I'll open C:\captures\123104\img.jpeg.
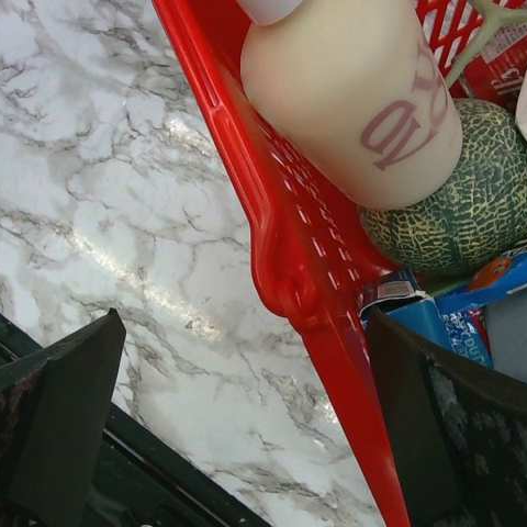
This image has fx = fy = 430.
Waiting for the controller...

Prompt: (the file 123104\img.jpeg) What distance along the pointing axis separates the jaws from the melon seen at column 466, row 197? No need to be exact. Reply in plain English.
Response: 107 millimeters more.

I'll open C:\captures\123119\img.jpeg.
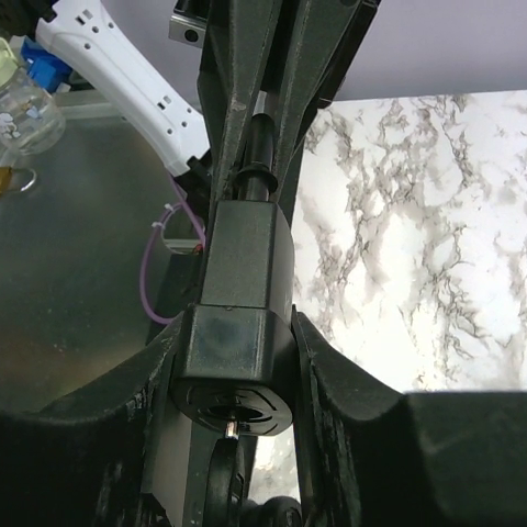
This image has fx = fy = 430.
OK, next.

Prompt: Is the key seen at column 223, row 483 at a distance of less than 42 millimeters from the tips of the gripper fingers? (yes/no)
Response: No.

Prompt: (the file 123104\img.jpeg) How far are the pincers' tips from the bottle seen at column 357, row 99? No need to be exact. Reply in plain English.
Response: 98 millimeters away.

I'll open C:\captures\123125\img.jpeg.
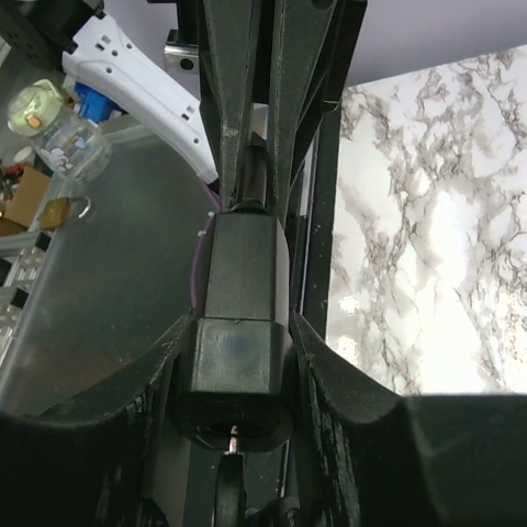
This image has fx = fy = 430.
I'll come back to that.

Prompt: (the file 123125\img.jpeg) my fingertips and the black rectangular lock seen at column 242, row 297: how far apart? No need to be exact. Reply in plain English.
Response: That's about 46 millimeters.

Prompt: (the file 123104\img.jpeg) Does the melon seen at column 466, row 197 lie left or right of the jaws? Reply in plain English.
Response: For the melon seen at column 466, row 197, it's right.

